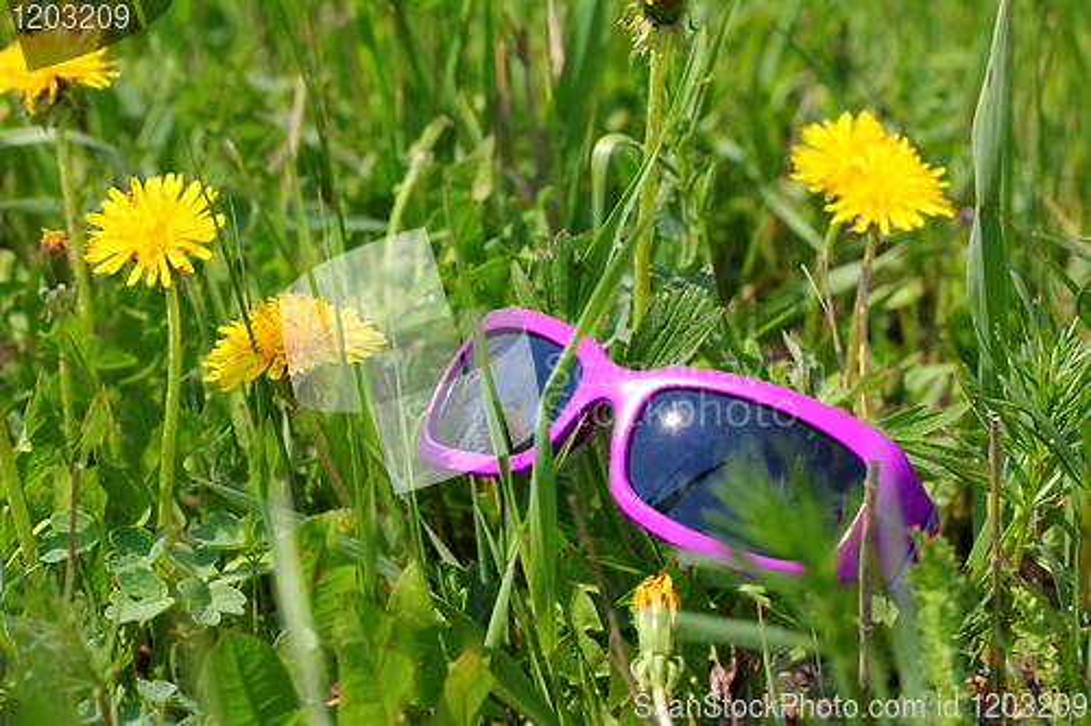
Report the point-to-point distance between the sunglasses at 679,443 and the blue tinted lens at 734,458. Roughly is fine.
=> Roughly 15 millimetres
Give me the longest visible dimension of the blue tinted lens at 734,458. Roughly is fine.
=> Roughly 57 millimetres
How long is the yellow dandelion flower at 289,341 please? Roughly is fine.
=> Roughly 40 millimetres
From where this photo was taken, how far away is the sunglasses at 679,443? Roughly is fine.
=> Roughly 293 millimetres
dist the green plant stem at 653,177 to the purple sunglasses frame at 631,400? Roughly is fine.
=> Roughly 58 millimetres
